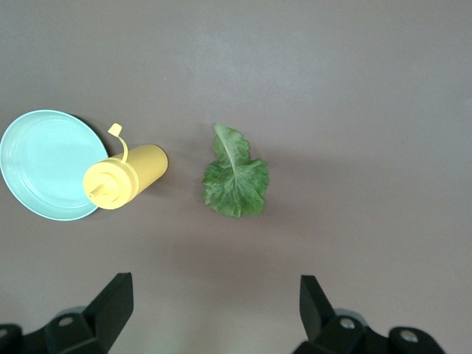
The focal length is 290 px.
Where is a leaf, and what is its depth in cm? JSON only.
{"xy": [234, 182], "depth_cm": 49.8}
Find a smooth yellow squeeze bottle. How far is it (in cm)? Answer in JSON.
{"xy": [115, 180], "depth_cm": 34.6}
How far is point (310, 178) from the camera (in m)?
0.506
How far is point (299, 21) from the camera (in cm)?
44.5
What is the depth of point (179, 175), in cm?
51.7
